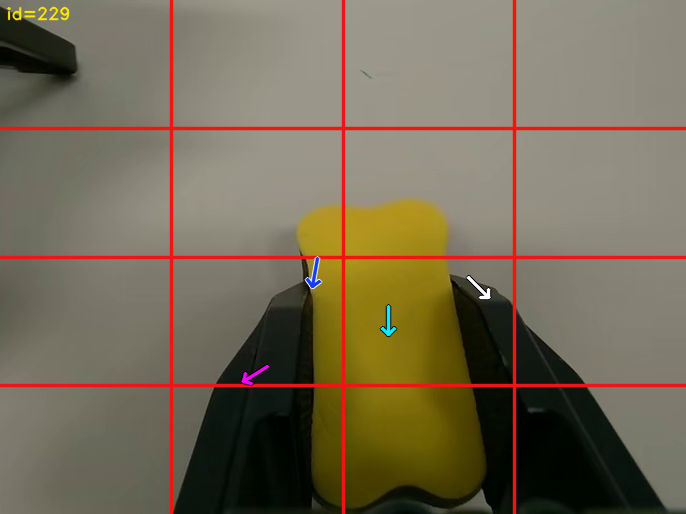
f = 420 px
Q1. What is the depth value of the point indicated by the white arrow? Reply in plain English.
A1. It's roughly 80 mm from the lens.

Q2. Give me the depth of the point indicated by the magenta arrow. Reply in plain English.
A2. The depth is 65 mm.

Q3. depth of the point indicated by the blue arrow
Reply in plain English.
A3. 90 mm.

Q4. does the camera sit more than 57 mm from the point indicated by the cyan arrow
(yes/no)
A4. yes

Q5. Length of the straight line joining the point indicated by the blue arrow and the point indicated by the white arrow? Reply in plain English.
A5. Estimated: 35 mm.

